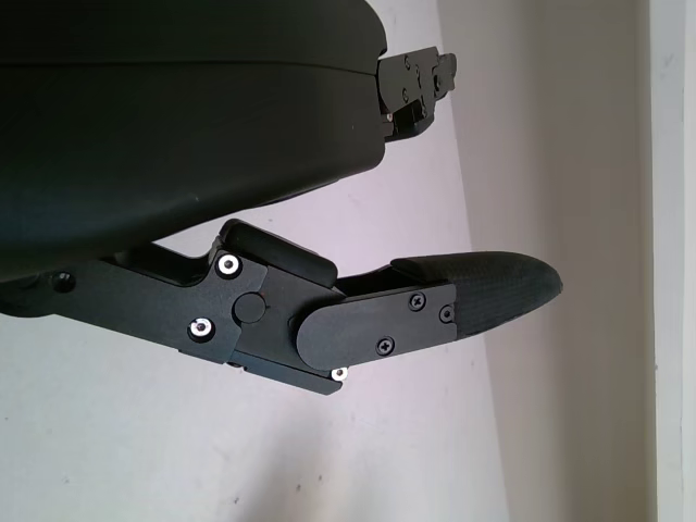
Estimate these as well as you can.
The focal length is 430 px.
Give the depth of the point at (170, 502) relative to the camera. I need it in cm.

Roughly 21 cm from the viewpoint.

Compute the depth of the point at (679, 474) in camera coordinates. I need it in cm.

Roughly 50 cm.

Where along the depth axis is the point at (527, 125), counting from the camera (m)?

The camera is 0.49 m from the point at (527, 125).

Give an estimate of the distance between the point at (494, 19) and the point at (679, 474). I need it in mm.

Around 572 mm, point to point.

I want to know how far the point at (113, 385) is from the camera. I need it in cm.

19 cm.

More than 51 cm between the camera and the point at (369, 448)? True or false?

False

